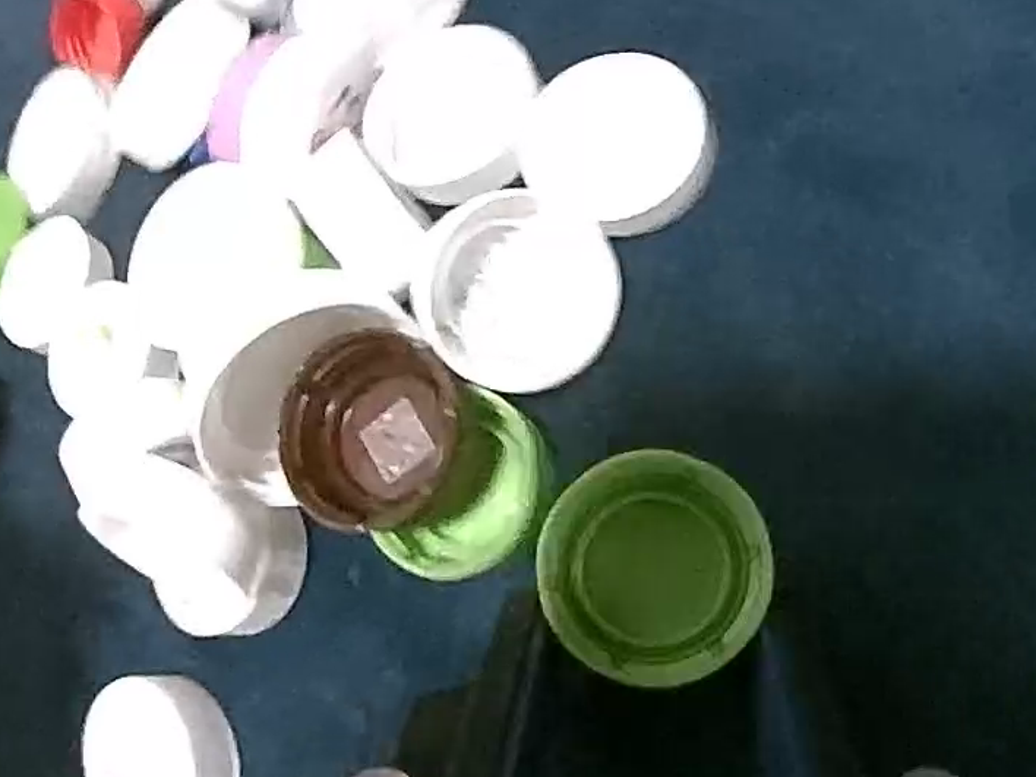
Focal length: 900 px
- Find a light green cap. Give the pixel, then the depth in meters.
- 654,569, 0.11 m
